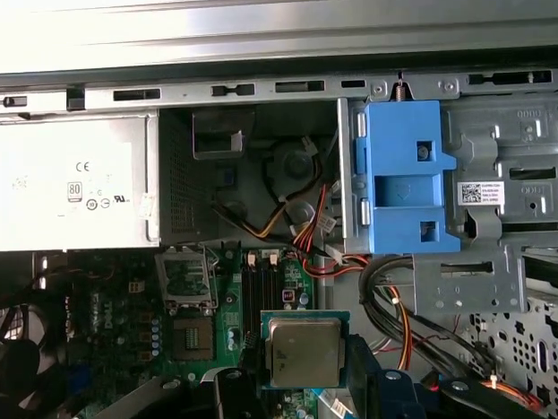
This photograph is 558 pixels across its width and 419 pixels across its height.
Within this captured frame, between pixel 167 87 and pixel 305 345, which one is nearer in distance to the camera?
pixel 305 345

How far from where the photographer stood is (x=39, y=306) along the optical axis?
0.908 feet

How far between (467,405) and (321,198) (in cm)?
21.1

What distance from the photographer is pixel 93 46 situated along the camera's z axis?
0.20 metres

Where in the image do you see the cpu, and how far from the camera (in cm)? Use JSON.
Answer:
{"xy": [304, 351], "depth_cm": 15.1}

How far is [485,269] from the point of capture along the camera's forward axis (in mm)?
194

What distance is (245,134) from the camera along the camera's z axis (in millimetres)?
208

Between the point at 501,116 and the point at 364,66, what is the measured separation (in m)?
0.08

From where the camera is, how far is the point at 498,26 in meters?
0.19

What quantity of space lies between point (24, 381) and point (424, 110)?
1.061 feet

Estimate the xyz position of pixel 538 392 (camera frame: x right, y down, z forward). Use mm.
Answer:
(181, 127, 242)

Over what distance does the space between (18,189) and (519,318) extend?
1.158 feet

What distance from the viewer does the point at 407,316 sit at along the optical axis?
0.28m

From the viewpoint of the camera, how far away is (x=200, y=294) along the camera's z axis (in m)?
0.34

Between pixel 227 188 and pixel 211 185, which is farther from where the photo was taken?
pixel 227 188

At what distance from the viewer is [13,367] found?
245 millimetres

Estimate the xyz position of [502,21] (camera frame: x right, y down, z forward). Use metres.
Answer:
(0.120, -0.101, 0.188)

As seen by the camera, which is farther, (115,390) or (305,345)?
(115,390)
